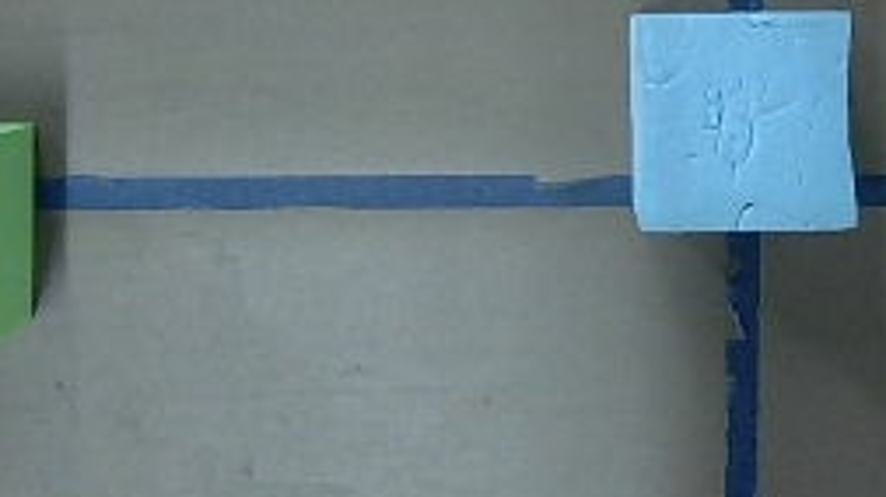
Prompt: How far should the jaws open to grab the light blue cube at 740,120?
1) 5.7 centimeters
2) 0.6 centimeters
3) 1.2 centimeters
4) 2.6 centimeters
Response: 1

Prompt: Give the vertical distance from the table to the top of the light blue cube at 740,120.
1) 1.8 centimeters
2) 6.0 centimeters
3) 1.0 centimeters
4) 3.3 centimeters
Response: 2

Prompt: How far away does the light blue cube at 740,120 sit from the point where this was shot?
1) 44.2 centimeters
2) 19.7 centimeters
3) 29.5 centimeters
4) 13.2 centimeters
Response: 1

